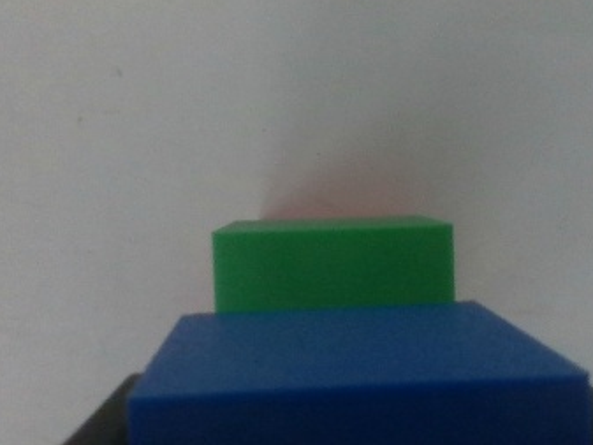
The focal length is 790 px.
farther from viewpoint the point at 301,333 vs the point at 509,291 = point at 509,291
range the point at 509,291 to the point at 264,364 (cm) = 16
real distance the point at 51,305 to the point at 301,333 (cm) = 14
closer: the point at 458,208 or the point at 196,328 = point at 196,328
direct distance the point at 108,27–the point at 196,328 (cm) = 12
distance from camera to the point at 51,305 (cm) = 26
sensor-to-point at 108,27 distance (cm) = 26
